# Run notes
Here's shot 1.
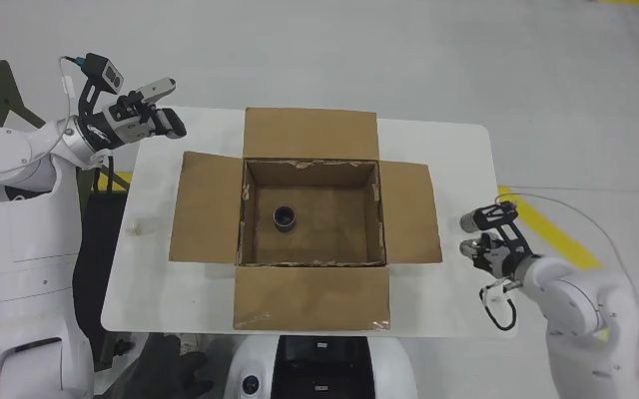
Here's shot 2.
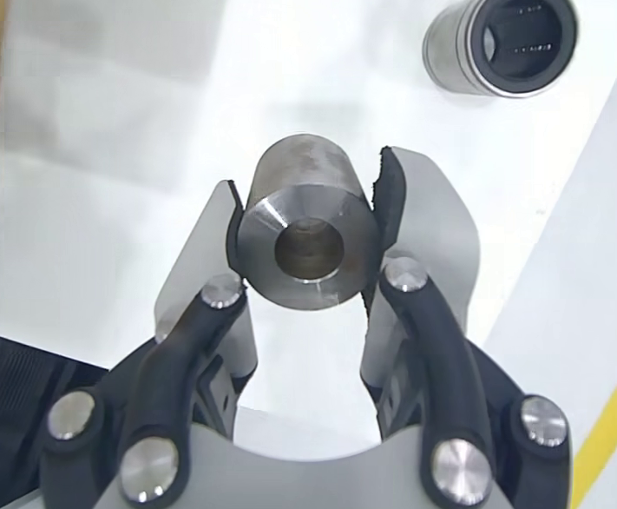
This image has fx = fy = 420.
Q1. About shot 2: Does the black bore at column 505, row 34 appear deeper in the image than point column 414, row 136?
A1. no

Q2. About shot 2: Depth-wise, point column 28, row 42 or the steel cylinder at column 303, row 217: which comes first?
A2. the steel cylinder at column 303, row 217

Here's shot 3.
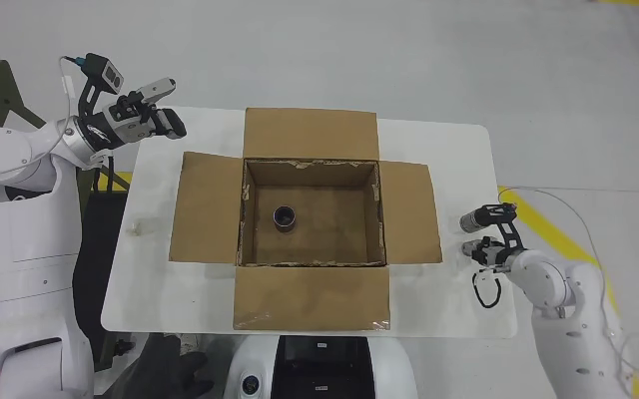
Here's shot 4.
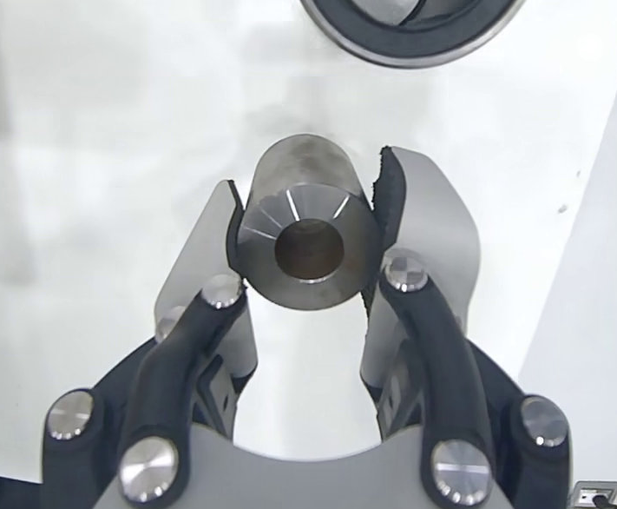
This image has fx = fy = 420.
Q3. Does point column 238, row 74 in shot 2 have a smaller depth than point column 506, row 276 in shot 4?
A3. no

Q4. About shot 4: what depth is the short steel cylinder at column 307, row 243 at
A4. around 4.0 inches

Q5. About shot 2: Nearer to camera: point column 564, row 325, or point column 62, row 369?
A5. point column 62, row 369

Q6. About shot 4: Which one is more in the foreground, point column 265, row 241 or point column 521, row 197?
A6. point column 265, row 241

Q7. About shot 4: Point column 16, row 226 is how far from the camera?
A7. around 7.2 inches

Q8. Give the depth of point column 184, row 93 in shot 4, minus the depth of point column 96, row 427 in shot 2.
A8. 2.9 inches

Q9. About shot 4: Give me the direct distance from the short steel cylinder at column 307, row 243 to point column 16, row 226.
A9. around 6.0 inches

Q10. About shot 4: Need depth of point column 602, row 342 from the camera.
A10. around 36.8 inches

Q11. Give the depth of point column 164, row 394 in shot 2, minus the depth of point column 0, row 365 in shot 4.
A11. -5.8 inches

